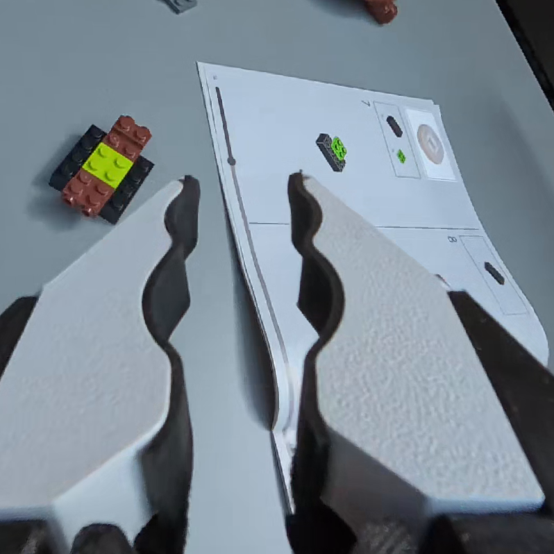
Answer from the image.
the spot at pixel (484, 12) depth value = 47.0 centimetres
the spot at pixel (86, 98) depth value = 25.0 centimetres
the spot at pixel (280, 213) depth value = 28.0 centimetres
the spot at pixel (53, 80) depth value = 24.5 centimetres
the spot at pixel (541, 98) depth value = 46.2 centimetres
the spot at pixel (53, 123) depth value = 23.7 centimetres
